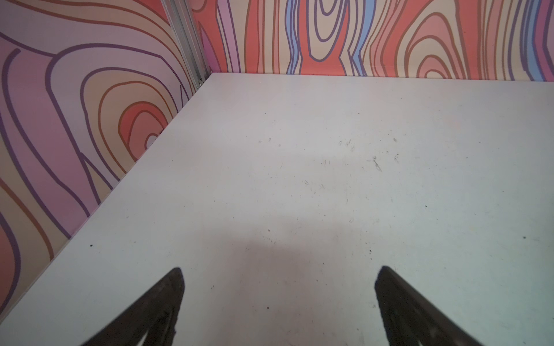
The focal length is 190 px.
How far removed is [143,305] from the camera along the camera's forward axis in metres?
0.069

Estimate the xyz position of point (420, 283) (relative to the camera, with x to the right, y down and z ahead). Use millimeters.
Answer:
(112, 83, 152)

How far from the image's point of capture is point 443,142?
24.8cm

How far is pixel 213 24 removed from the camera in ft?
1.275

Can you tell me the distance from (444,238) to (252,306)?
0.174 m

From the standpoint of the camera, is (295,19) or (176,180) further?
(295,19)

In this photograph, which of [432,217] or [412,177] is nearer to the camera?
[432,217]

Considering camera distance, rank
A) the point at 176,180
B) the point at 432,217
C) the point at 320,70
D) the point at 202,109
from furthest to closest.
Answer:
the point at 320,70 → the point at 202,109 → the point at 176,180 → the point at 432,217

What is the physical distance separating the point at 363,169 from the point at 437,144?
0.356 feet

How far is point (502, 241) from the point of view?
16.7 centimetres

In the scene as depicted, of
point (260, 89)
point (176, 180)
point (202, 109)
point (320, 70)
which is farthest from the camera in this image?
point (320, 70)

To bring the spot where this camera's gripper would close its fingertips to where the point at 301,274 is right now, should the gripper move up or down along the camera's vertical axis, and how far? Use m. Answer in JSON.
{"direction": "down", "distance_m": 0.030}

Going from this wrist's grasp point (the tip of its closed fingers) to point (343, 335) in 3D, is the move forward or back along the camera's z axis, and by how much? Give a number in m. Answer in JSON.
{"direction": "forward", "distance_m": 0.041}

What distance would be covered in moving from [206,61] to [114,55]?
0.629 feet

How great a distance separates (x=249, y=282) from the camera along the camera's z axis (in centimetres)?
16.0

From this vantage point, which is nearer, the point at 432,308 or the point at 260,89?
the point at 432,308

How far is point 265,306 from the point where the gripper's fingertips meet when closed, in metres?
0.073

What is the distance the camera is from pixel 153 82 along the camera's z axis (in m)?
0.339

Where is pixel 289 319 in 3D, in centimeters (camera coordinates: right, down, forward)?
(0.9, 10.3, 14.3)

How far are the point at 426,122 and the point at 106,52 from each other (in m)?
0.454

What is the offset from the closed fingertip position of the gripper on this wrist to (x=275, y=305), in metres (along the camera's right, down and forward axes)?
(-0.001, 0.046, 0.055)

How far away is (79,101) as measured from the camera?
0.790ft

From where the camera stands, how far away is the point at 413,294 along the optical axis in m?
0.074

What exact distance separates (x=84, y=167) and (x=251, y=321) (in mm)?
282

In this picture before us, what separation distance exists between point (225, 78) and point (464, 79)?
451mm

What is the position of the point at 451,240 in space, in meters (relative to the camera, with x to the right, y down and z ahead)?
(0.153, 0.058, 0.170)

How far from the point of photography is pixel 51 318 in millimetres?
153
